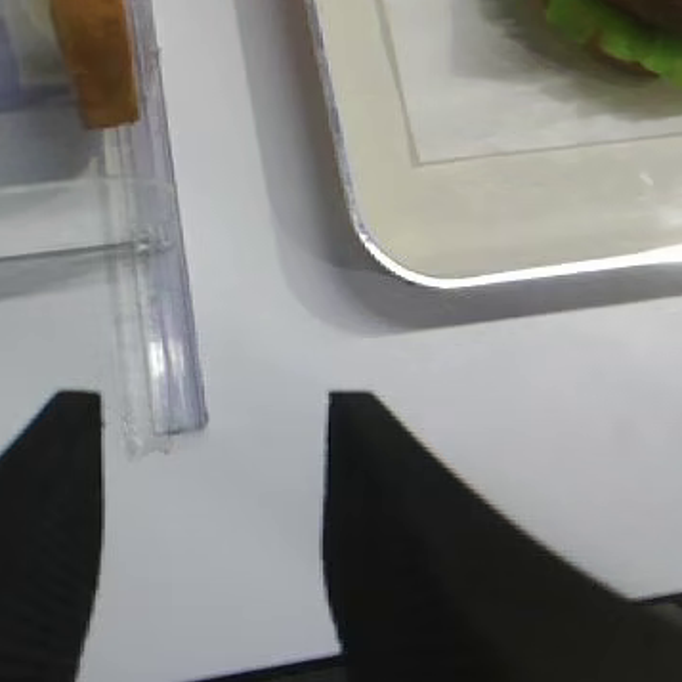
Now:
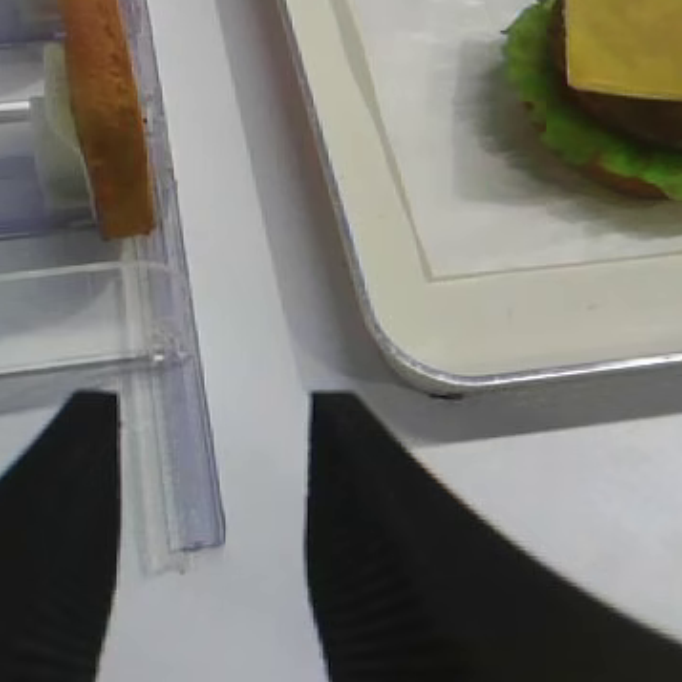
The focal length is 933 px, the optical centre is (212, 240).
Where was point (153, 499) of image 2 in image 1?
[139, 388]
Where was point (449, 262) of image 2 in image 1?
[437, 146]
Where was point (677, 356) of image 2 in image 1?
[651, 254]
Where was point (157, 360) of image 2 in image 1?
[141, 248]
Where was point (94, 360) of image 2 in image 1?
[77, 246]
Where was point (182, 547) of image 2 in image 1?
[166, 430]
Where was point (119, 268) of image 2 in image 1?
[101, 151]
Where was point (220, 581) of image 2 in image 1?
[202, 465]
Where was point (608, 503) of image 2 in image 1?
[568, 392]
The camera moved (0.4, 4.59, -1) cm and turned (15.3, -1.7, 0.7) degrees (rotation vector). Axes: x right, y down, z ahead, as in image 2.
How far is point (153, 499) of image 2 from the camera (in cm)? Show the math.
Same point in image 1: (139, 388)
Lens distortion: small
With the camera's turn undone = (139, 388) rotated by (-15.3, 1.7, -0.7) degrees = (166, 662)
Shift in y = 662 - 499 = 163 px
Pixels from centre = 662 - 240 = 422 px
Depth = (focal length * move down - pixels from centre * move ahead) / shift = (933 * 4.59 - 422 * (-1)) / 163 = (4282.47 - (-422)) / 163 = 4704.47 / 163 = 28.9 cm
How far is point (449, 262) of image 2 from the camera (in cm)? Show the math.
Same point in image 1: (437, 146)
Lens distortion: small
With the camera's turn undone = (437, 146) rotated by (-15.3, 1.7, -0.7) degrees = (469, 394)
Shift in y = 394 - 262 = 132 px
Pixels from centre = 394 - 240 = 154 px
Depth = (focal length * move down - pixels from centre * move ahead) / shift = (933 * 4.59 - 154 * (-1)) / 132 = (4282.47 - (-154)) / 132 = 4436.47 / 132 = 33.6 cm
